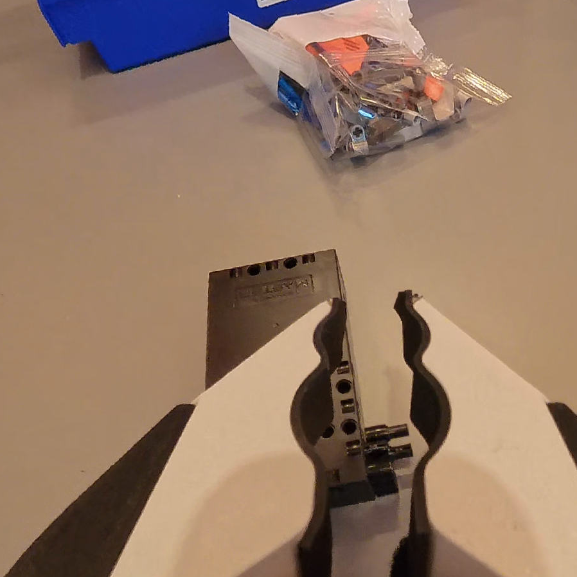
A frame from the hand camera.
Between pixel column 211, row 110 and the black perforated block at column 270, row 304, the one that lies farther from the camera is pixel column 211, row 110.
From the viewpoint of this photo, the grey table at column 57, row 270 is 30.1 centimeters away.
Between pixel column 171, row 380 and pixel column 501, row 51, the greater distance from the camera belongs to pixel column 501, row 51.
